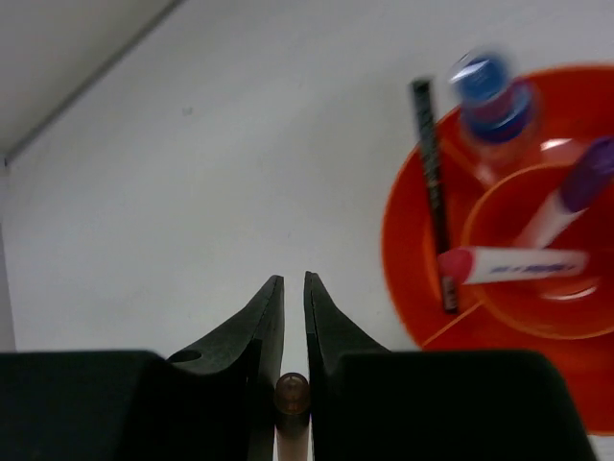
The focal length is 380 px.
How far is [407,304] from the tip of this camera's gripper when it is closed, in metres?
0.08

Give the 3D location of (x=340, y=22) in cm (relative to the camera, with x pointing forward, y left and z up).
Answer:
(30.5, -2.5, 17.1)

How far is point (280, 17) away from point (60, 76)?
36.5cm

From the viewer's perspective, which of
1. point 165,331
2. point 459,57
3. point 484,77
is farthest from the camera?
point 165,331

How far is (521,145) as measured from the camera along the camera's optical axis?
151 millimetres

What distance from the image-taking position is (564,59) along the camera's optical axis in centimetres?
22.6

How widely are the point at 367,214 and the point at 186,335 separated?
242 millimetres

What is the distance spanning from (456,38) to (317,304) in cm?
23.8

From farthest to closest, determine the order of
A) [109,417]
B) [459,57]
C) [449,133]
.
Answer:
[459,57] → [449,133] → [109,417]

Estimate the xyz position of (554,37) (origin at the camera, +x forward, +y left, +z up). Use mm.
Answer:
(228, -150, 119)

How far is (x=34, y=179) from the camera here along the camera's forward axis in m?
0.60

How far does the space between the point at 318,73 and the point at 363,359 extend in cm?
31.8

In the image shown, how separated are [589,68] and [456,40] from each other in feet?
0.41

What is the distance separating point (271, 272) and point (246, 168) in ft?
0.33

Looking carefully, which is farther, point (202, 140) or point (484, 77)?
point (202, 140)

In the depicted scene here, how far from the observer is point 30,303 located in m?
0.60

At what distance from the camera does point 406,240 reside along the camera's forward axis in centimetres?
20.8

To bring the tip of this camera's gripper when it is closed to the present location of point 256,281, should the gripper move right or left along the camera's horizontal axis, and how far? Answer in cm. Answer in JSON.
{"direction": "left", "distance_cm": 4.3}

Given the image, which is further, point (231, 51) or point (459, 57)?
point (231, 51)

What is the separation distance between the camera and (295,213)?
12.98 inches

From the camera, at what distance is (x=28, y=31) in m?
0.43

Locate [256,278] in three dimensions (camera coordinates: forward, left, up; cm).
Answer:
(35.3, 4.8, -4.1)

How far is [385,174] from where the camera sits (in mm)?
286

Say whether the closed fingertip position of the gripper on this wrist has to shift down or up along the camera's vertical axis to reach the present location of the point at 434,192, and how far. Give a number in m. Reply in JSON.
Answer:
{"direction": "up", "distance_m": 0.039}

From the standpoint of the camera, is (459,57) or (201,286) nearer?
(459,57)

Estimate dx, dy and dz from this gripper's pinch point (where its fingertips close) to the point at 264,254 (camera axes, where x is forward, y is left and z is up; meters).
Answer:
(0.198, 0.035, -0.001)

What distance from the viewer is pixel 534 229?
0.520ft
